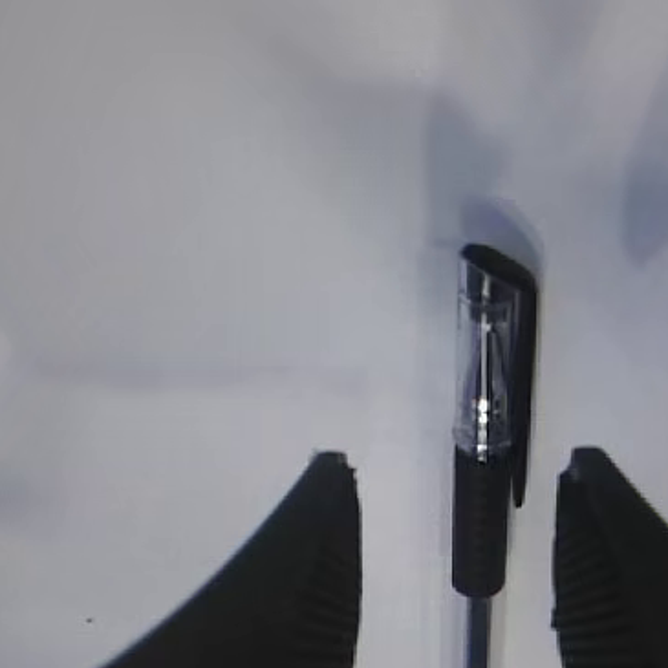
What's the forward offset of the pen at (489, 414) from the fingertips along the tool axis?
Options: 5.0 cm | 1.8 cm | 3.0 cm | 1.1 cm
3.0 cm
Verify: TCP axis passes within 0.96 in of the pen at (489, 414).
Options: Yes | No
Yes
